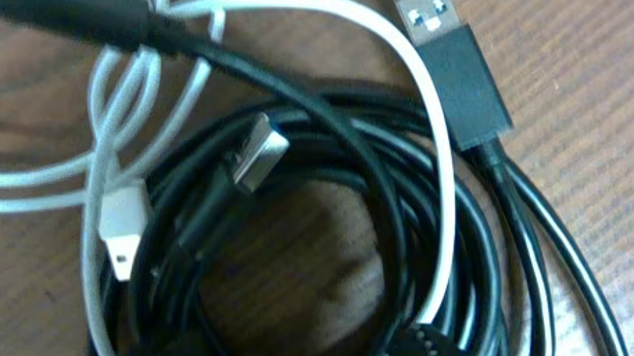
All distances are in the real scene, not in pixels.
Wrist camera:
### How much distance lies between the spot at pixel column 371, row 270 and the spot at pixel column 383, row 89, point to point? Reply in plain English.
Roughly 5.1 cm.

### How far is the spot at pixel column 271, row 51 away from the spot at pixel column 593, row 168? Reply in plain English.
Around 9.5 cm.

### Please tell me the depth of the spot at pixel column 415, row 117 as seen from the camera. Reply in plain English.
It's roughly 11.8 cm from the lens.

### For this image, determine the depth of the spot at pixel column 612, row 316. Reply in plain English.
About 11.9 cm from the camera.

